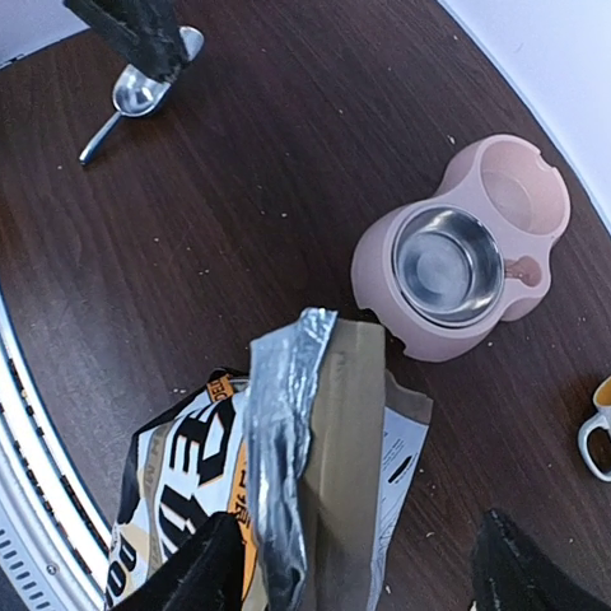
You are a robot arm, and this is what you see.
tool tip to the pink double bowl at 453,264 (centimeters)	37.0
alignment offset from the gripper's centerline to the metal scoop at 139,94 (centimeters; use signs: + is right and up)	(-21.9, 13.3)
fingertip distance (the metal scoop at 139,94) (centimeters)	44.2
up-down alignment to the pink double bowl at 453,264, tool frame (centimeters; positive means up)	-5.1
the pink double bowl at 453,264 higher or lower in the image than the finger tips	higher
